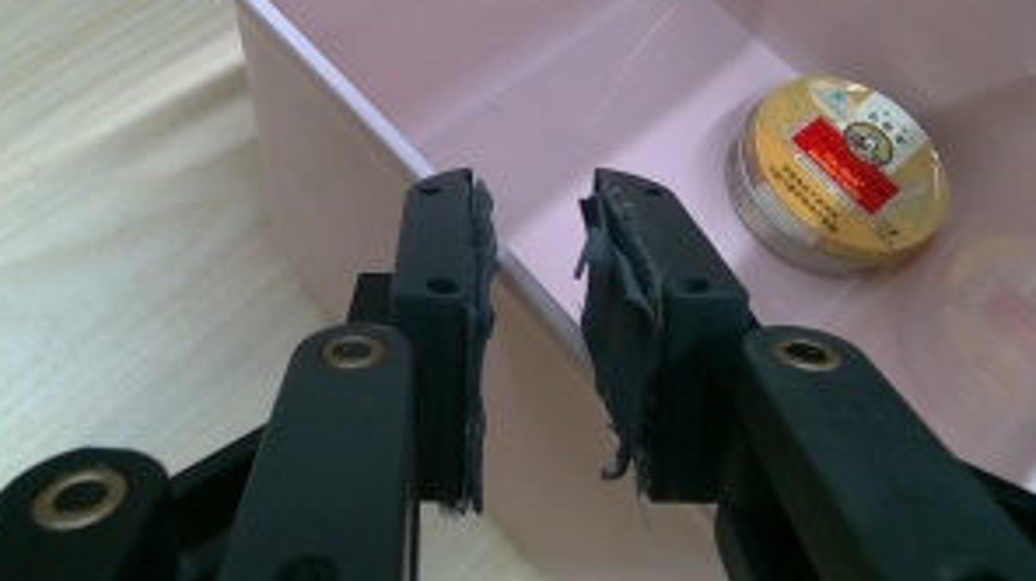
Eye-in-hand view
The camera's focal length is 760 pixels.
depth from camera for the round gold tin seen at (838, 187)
24.6 centimetres.

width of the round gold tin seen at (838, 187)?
6.7 centimetres.

